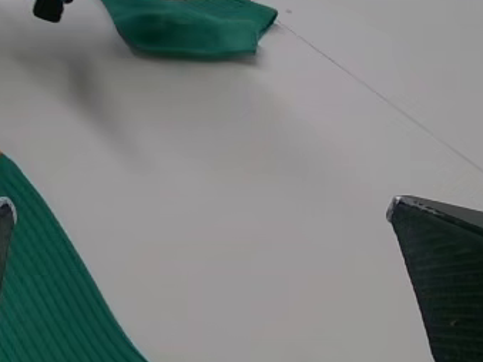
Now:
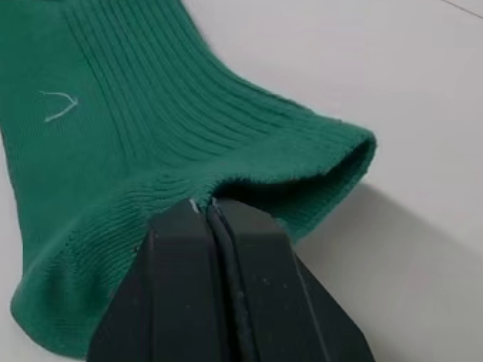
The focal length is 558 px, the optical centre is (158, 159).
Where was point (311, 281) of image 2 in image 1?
on the gripper
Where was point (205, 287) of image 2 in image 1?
on the gripper
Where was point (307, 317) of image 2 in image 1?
on the gripper
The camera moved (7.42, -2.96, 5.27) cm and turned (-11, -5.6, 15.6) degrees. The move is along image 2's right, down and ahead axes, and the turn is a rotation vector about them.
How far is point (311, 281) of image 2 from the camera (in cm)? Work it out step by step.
Match in image 1: it moves with the camera, so can't triangulate
Estimated depth ≈ 7.0 cm
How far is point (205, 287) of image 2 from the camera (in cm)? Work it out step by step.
Match in image 1: it moves with the camera, so can't triangulate
Estimated depth ≈ 6.7 cm
